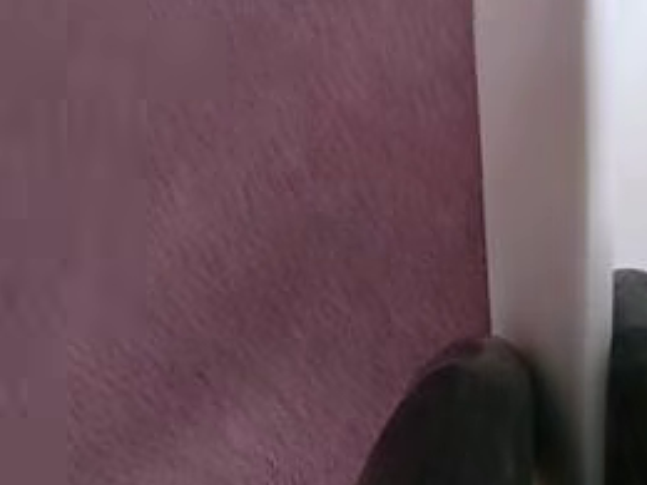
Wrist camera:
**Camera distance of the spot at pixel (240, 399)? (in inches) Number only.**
5.8

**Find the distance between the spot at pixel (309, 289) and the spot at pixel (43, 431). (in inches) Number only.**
1.6

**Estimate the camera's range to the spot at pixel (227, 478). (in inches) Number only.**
5.8

